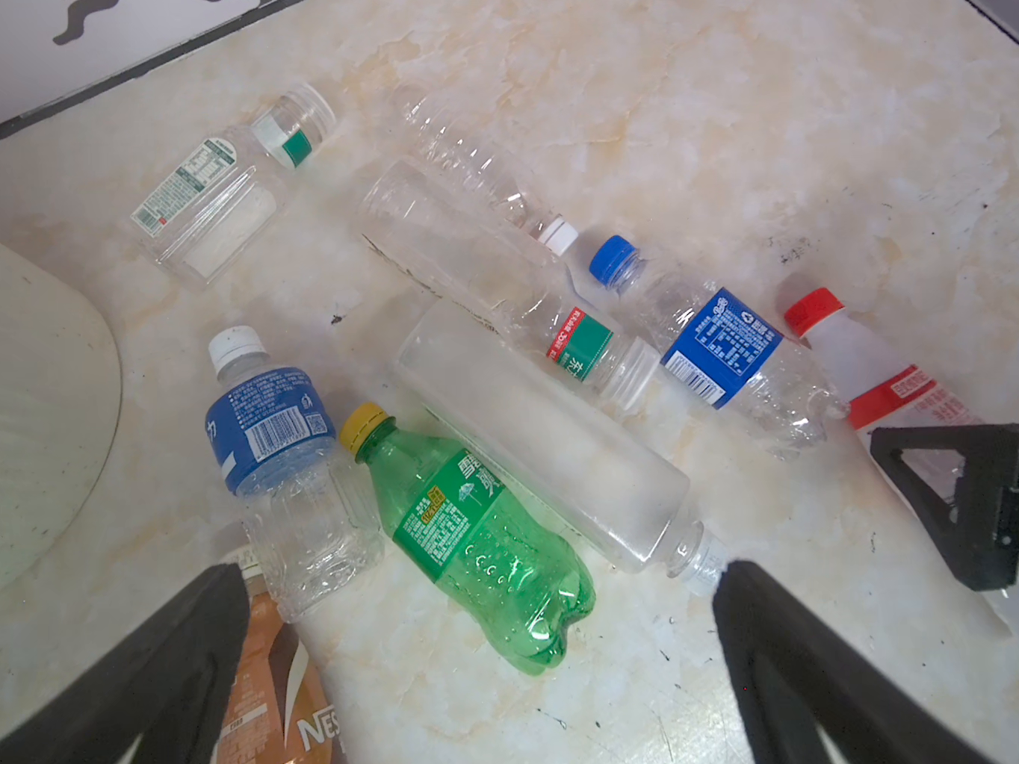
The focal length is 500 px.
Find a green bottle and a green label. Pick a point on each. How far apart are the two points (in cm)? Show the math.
Green bottle: pixel (494, 560), depth ≈ 25.3 cm
Green label: pixel (460, 491), depth ≈ 26.3 cm
Offset in the image plane ≈ 3.4 cm
Depth offset = 26.3 - 25.3 = 1.0 cm
Total distance = √(offset in the image plane² + depth offset²) = √(3.4² + 1.0²) = 3.5 cm
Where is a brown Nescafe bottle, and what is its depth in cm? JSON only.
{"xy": [281, 721], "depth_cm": 24.1}
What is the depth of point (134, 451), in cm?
33.9
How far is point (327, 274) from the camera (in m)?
0.374
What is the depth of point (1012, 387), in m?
0.316
